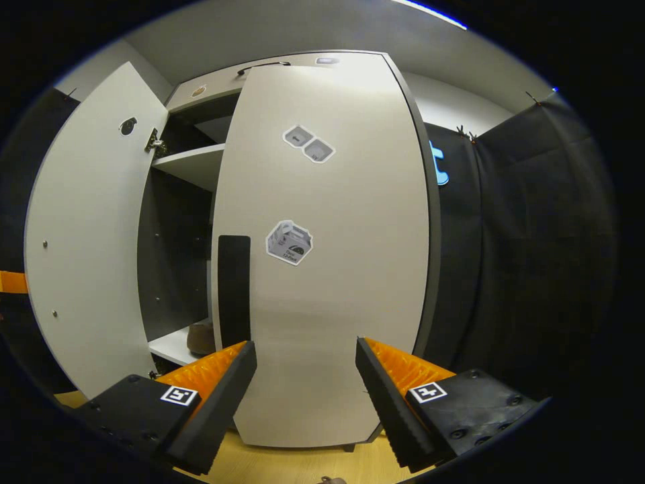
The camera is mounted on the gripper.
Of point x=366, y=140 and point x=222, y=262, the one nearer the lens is point x=222, y=262.
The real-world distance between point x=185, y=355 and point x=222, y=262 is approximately 30.2 cm.
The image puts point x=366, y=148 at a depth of 24.5 cm.
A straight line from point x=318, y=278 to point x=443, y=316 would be 90.7 cm long.
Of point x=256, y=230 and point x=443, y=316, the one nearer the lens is point x=256, y=230.
